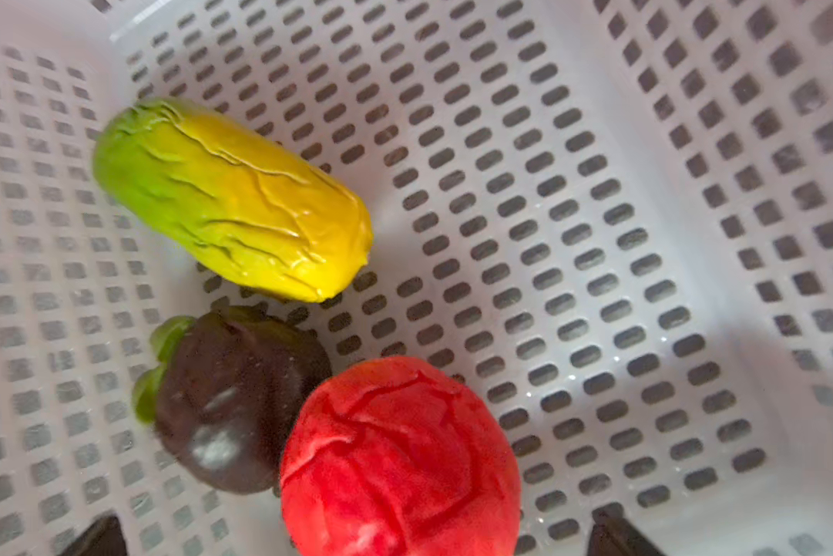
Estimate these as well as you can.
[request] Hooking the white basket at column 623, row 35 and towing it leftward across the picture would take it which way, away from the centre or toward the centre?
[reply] toward the centre
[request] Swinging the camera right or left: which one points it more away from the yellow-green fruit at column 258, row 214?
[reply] right
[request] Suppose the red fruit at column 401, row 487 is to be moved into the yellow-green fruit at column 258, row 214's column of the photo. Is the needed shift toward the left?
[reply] yes
